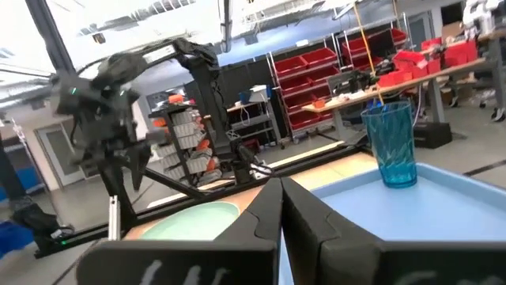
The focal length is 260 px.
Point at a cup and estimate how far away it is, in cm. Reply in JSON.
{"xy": [387, 119], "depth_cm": 47.5}
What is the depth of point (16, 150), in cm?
335.9
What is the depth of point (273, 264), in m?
0.036
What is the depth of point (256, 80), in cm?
386.4
